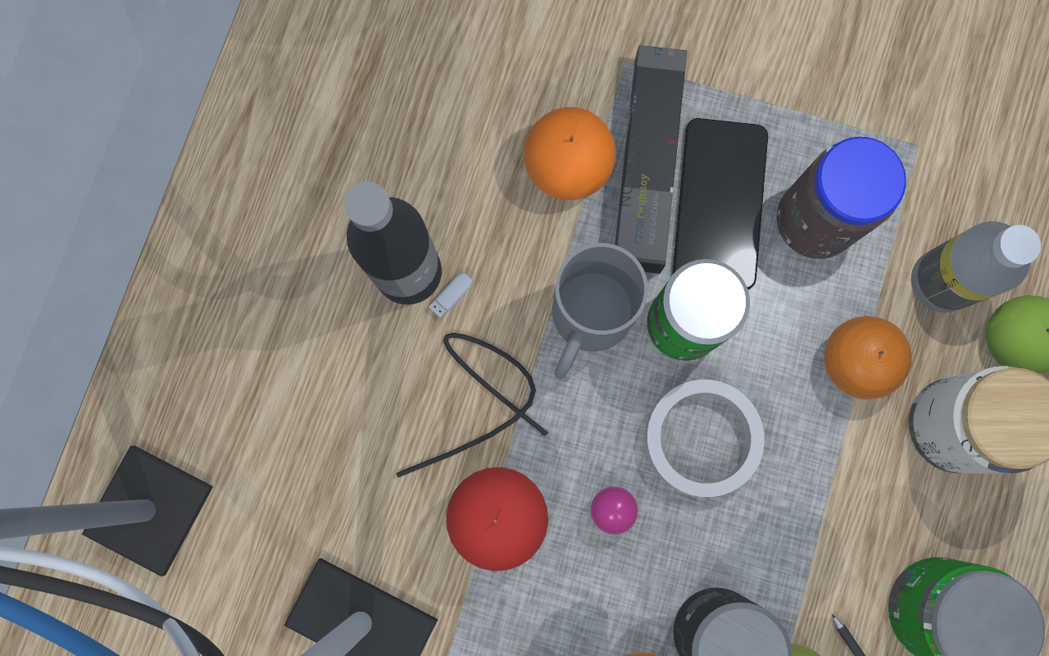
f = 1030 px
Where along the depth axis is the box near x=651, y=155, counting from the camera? 35.0 in
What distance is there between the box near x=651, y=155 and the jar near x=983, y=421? 13.4 in
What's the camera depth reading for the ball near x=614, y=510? 33.2 in
